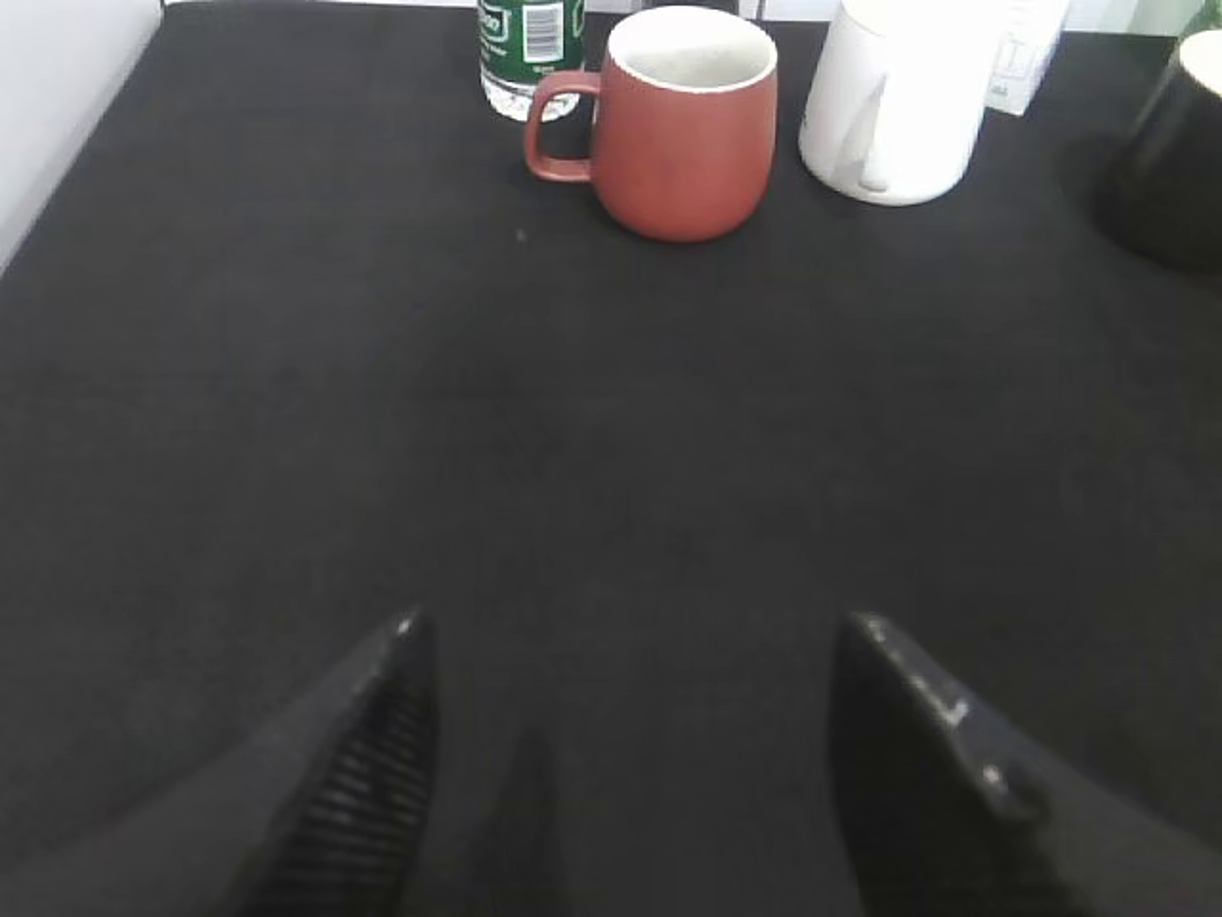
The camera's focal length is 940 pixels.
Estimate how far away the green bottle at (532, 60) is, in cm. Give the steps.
Real size ≈ 5.6 cm
Edge pixels: (480, 60), (583, 60)
Apparent size = 583 − 480 = 103 px
Distance from the camera = focal length × real size / apparent size = 940 × 5.6 / 103 = 51.1 cm
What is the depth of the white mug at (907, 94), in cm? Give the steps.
Real size ≈ 8.4 cm
Edge pixels: (816, 73), (981, 112)
Apparent size = √((981 − 816)² + (112 − 73)²) = 170 px
Distance from the camera = focal length × real size / apparent size = 940 × 8.4 / 170 = 46.4 cm
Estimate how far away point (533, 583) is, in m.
0.330
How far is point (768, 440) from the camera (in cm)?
37.8
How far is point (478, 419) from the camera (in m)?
0.380
